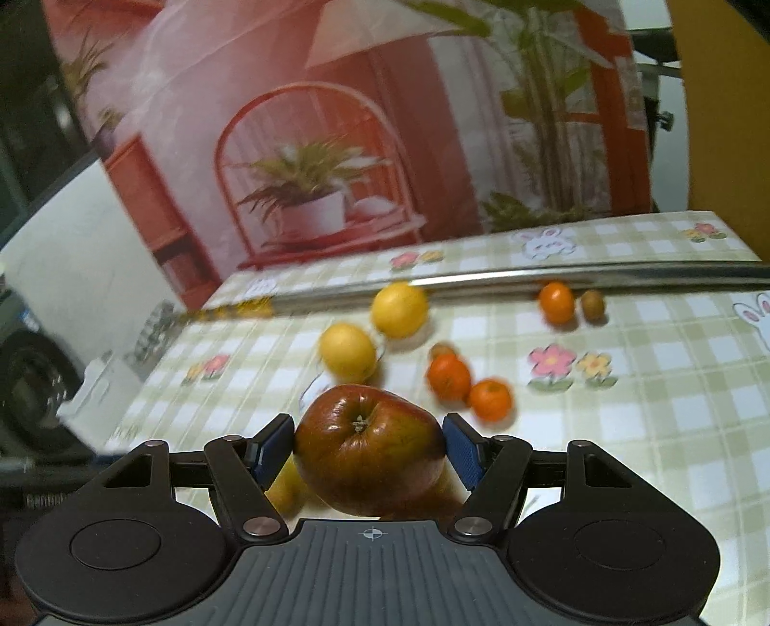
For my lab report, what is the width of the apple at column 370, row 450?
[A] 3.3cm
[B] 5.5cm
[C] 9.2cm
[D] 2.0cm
B
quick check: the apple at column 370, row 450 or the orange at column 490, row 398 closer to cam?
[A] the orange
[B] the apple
B
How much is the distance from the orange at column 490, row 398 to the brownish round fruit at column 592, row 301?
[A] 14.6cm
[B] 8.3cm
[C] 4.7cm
A
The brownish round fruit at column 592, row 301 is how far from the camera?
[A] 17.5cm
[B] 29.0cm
B
